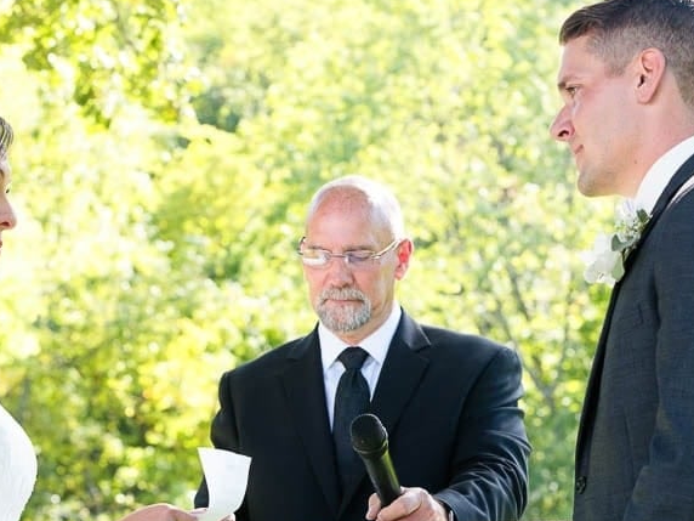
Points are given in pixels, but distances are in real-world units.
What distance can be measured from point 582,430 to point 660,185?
50 cm

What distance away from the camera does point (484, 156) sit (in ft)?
65.2

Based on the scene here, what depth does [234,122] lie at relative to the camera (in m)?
31.5

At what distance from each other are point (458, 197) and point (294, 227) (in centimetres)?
219

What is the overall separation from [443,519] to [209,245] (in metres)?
18.3

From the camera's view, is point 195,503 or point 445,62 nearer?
point 195,503

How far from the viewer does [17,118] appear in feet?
62.0

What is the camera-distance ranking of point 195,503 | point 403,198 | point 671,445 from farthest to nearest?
point 403,198, point 195,503, point 671,445

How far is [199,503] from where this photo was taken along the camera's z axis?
4.60 m

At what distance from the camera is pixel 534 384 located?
18666 millimetres

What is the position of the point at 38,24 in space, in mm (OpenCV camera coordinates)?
(-2001, -1525, 10895)

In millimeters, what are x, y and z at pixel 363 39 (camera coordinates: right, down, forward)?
(218, -2932, 22283)

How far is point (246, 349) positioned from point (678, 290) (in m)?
16.1

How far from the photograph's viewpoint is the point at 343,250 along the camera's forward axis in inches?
200

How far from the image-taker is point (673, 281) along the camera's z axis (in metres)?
3.01

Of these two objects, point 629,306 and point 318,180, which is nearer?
point 629,306

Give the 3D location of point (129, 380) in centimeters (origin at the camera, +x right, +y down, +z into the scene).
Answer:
(-272, 150, 2093)

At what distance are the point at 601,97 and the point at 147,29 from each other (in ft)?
26.4

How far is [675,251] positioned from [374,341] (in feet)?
6.89

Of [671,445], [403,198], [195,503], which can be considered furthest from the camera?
[403,198]

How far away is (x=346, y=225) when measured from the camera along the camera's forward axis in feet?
16.7

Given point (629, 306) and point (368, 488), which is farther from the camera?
point (368, 488)

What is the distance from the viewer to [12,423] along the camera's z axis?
3964 millimetres
